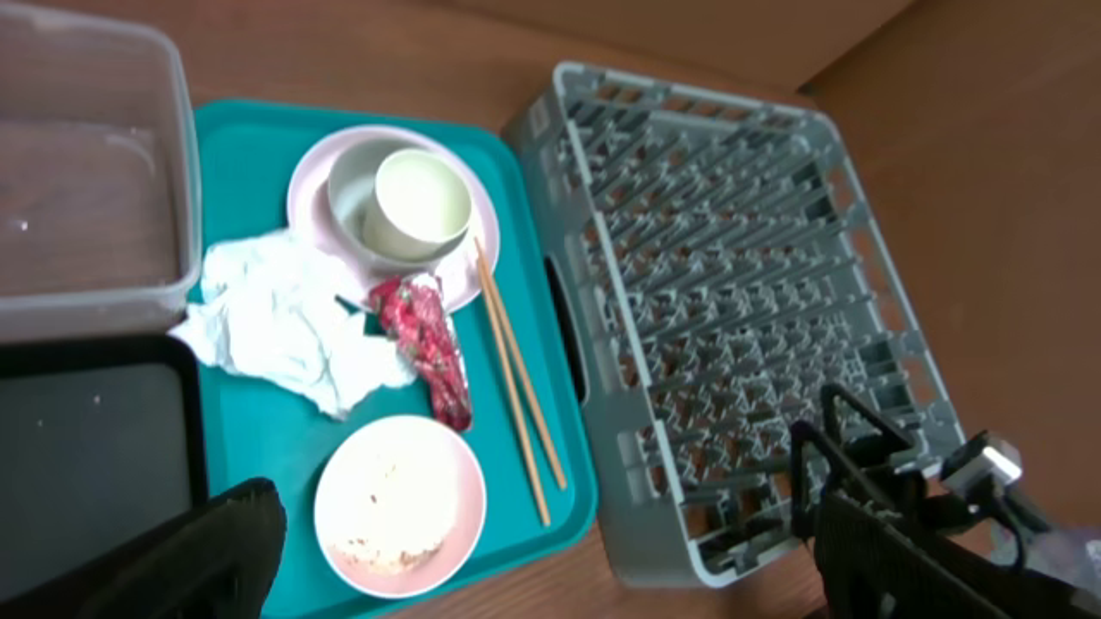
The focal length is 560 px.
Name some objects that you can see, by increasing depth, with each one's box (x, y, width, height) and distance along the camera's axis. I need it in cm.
black tray: [0, 335, 208, 267], 35.1 cm
clear plastic bin: [0, 3, 201, 339], 39.3 cm
crumpled white napkin: [170, 230, 246, 188], 39.5 cm
white cup: [329, 148, 144, 117], 41.7 cm
pink bowl: [315, 414, 172, 184], 42.4 cm
red wrapper: [368, 275, 103, 157], 44.3 cm
pink plate: [287, 126, 214, 185], 45.6 cm
teal tray: [196, 100, 401, 519], 46.0 cm
gray plastic dish rack: [506, 64, 457, 522], 70.1 cm

